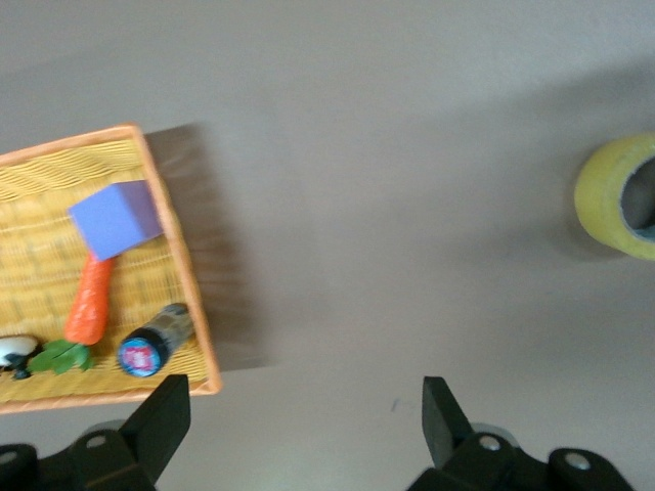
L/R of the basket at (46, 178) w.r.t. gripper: left
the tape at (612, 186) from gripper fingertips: 325 mm
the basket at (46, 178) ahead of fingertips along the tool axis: 272 mm
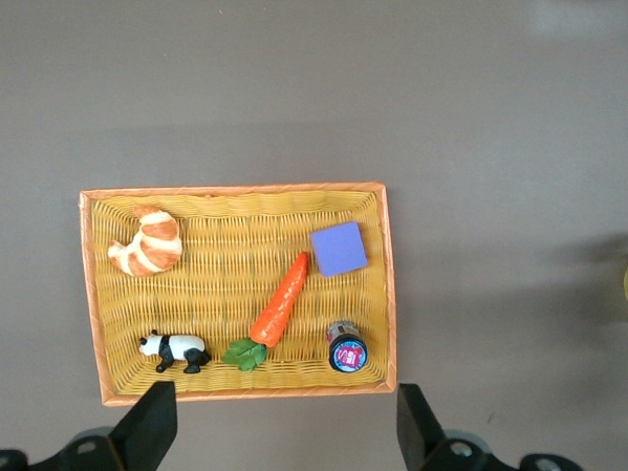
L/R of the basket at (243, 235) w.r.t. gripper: left
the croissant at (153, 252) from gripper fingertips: 419 mm
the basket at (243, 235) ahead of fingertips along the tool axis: 424 mm
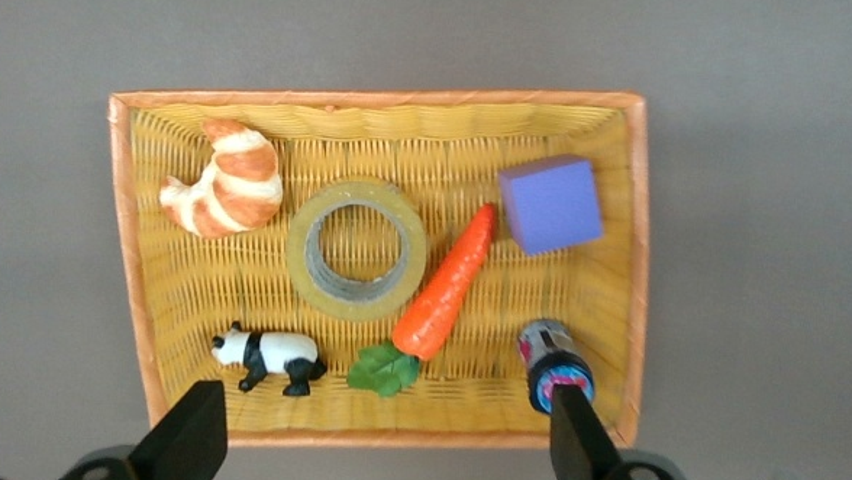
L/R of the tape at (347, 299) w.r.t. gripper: left
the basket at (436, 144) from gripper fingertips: 328 mm
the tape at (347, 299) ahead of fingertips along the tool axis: 279 mm
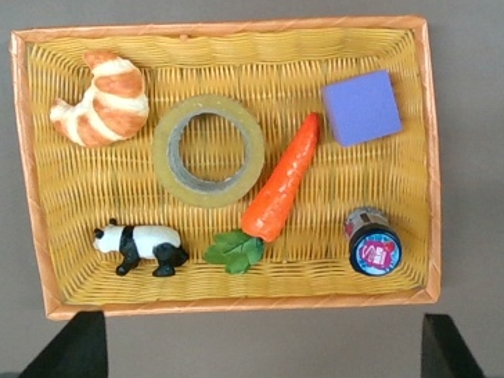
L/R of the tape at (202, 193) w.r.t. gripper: left
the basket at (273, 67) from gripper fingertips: 425 mm
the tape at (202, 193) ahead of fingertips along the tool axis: 365 mm
